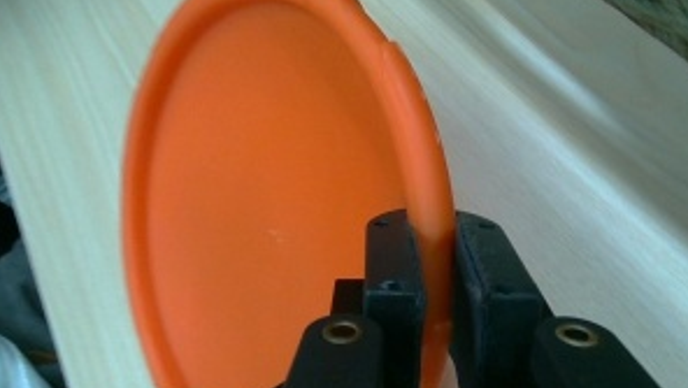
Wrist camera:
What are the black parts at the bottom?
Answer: They are the fingers of a gripper.
Which object, the point at (510, 210) or the point at (658, 356), has more distance to the camera?
Answer: The point at (510, 210) sits farther back.
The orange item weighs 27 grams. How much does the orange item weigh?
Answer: The orange item weighs 27 grams.
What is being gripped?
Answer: Disc
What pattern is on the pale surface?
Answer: Woodgrain
